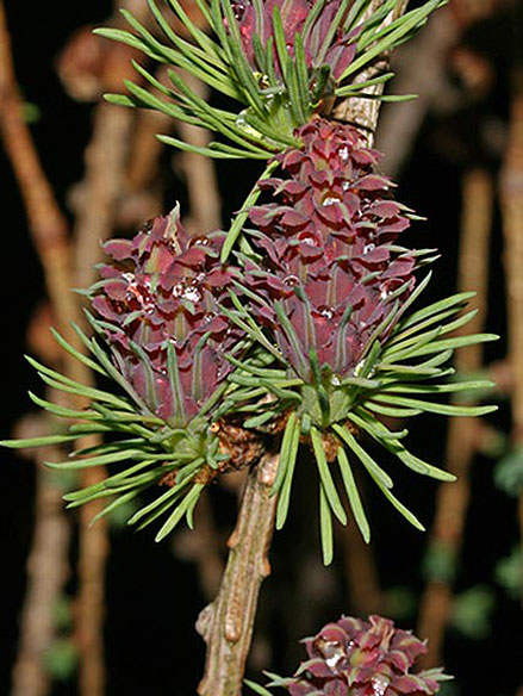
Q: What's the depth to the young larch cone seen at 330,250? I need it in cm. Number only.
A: 16.1
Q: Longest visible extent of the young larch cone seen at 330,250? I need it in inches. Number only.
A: 1.0
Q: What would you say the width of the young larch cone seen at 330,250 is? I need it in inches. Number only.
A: 0.6
